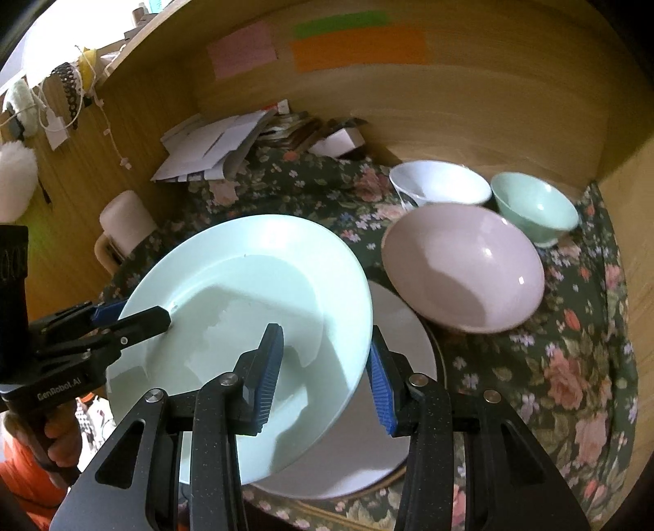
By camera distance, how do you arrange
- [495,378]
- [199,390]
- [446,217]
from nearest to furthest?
[199,390] → [495,378] → [446,217]

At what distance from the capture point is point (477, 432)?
53 mm

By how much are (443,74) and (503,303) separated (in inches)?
12.15

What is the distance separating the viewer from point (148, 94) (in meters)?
0.304

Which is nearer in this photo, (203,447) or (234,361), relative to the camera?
(203,447)

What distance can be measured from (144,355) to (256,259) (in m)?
0.110

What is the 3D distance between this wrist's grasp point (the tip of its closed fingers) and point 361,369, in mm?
40

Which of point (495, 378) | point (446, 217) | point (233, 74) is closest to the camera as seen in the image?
point (495, 378)

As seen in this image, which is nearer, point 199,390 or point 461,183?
point 199,390

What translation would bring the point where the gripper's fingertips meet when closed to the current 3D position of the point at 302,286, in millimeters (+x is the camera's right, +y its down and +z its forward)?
(-11, -27, 14)

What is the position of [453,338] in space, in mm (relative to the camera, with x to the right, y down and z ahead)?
(118, 59, 195)

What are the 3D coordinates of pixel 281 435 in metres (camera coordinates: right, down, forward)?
(-0.016, 0.068, 0.088)

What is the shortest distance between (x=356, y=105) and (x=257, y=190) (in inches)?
8.25

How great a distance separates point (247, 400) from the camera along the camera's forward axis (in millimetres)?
68

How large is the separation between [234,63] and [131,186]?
0.957ft

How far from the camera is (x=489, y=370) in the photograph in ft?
0.536

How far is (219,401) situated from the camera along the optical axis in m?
0.063

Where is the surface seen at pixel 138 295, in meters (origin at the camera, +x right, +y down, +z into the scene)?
(-0.139, 0.019, 0.156)

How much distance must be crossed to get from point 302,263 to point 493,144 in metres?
0.359

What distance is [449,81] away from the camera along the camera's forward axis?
0.245m

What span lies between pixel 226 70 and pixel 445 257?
0.492m

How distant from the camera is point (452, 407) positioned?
63mm

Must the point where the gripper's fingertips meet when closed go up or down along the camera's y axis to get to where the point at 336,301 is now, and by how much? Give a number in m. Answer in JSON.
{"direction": "up", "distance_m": 0.021}

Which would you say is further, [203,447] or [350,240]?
[350,240]

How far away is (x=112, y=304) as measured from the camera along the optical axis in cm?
14.9

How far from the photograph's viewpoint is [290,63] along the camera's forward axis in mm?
308

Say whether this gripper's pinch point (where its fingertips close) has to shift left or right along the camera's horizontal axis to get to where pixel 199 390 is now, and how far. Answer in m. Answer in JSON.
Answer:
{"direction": "left", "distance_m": 0.039}
